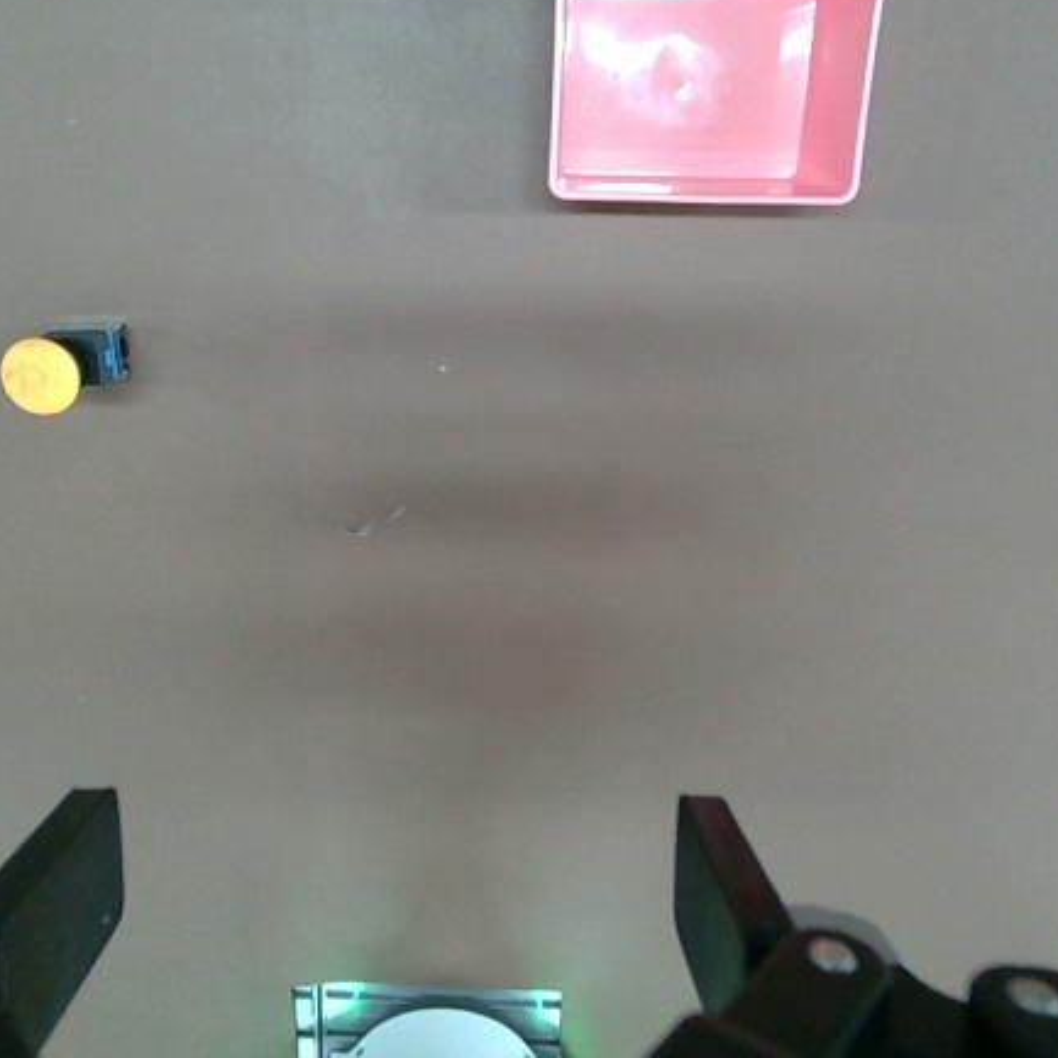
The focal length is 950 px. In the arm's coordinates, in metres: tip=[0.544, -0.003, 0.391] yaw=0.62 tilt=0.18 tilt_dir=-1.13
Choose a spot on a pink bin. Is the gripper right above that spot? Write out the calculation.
Pink bin: pixel (712, 81)
Where the gripper would land: (466, 378)
Gap right in the picture ≈ 0.130 m
Gap up in the picture ≈ 0.157 m
Picture right, in the arm's axes = (cos(yaw), sin(yaw)) = (cos(0.62), sin(0.62)) = (0.814, 0.581)
Picture up, in the arm's axes = (-sin(yaw), cos(yaw)) = (-0.581, 0.814)
Move = gap right × picture right + gap up × picture up = 0.130 × (0.814, 0.581) + 0.157 × (-0.581, 0.814) = (0.015, 0.203) m
Target = tip + move = (0.544, -0.003) + (0.015, 0.203) = (0.559, 0.200) m
Length of the move = √(0.015² + 0.203²) = 0.204 m
Lined up (within 0.02 m)? 0.204 ≥ 0.02, so no
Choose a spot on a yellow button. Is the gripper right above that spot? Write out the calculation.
Yellow button: pixel (37, 372)
Where the gripper would land: (466, 378)
Gap right in the picture ≈ -0.208 m
Gap up in the picture ≈ 0.022 m
Picture right, in the arm's axes = (cos(yaw), sin(yaw)) = (cos(0.62), sin(0.62)) = (0.814, 0.581)
Picture up, in the arm's axes = (-sin(yaw), cos(yaw)) = (-0.581, 0.814)
Move = gap right × picture right + gap up × picture up = -0.208 × (0.814, 0.581) + 0.022 × (-0.581, 0.814) = (-0.182, -0.103) m
Target = tip + move = (0.544, -0.003) + (-0.182, -0.103) = (0.362, -0.106) m
Length of the move = √((-0.182)² + (-0.103)²) = 0.209 m
Lined up (within 0.02 m)? 0.209 ≥ 0.02, so no
